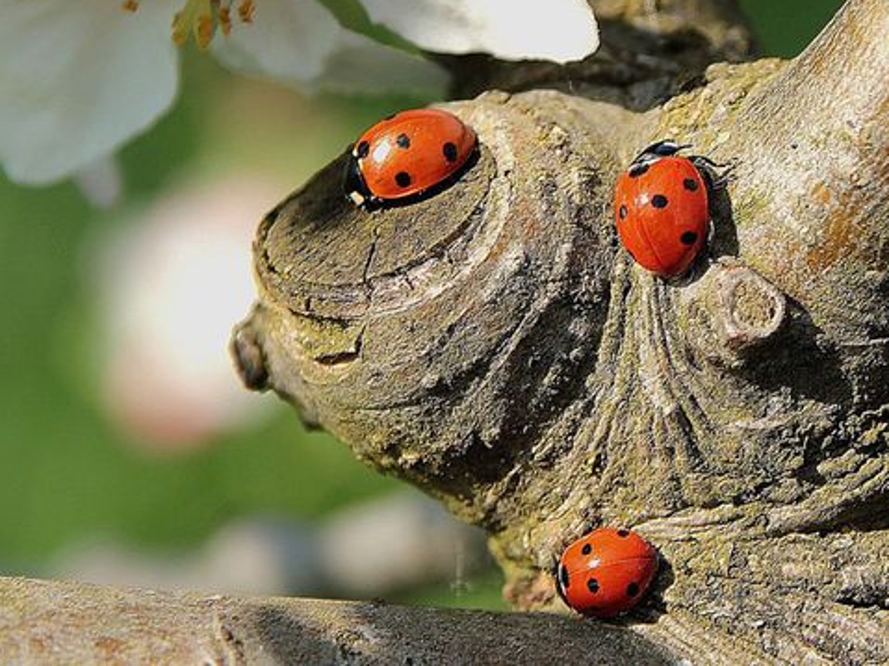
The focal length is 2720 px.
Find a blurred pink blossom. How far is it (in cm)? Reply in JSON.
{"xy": [180, 314], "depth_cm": 31.0}
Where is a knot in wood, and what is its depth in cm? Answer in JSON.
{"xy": [735, 312], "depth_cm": 14.2}
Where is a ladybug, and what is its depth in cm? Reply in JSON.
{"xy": [663, 208], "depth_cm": 14.0}
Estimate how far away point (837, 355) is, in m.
0.144
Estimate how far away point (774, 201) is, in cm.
14.3
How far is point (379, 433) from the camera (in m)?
0.149
